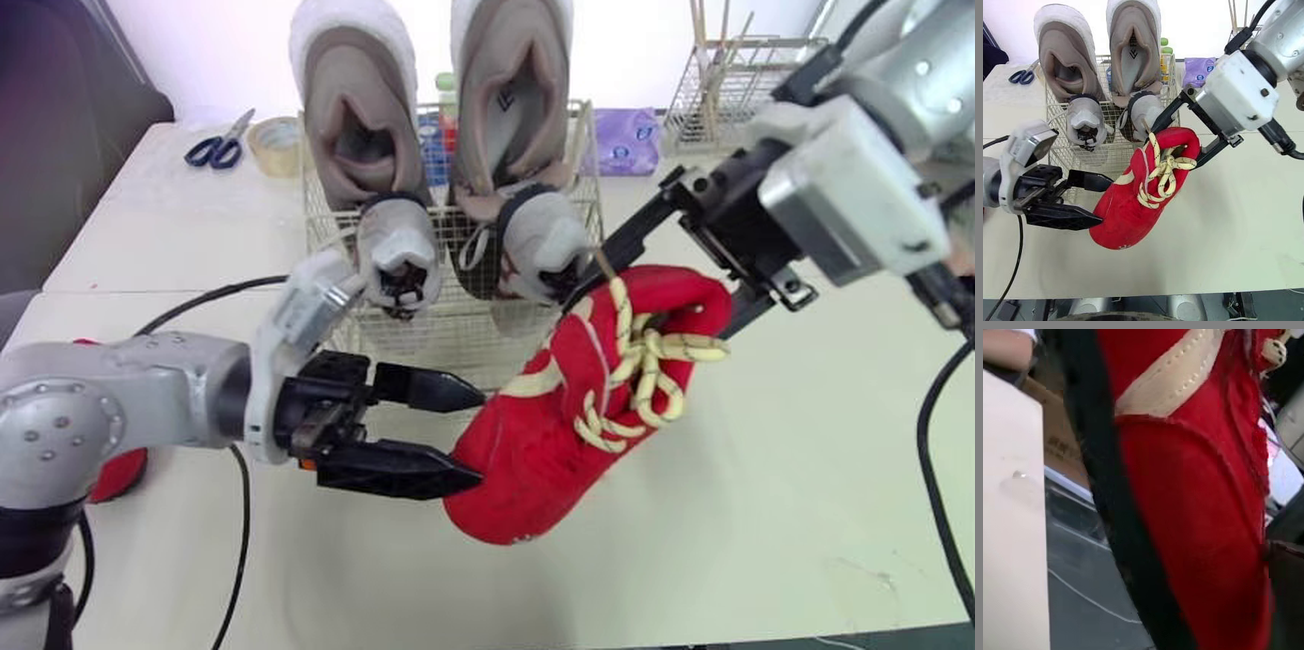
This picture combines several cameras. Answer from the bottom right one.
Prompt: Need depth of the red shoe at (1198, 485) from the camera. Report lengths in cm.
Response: Roughly 9 centimetres.

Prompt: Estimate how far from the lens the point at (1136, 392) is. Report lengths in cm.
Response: Approximately 9 centimetres.

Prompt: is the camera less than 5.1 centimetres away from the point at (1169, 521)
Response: no

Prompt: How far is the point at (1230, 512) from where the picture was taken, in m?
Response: The camera is 0.10 metres from the point at (1230, 512).

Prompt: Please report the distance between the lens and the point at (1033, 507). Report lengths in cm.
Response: Depth: 46 centimetres.

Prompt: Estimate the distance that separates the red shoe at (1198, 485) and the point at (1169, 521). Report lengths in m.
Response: That's roughly 0.01 metres.

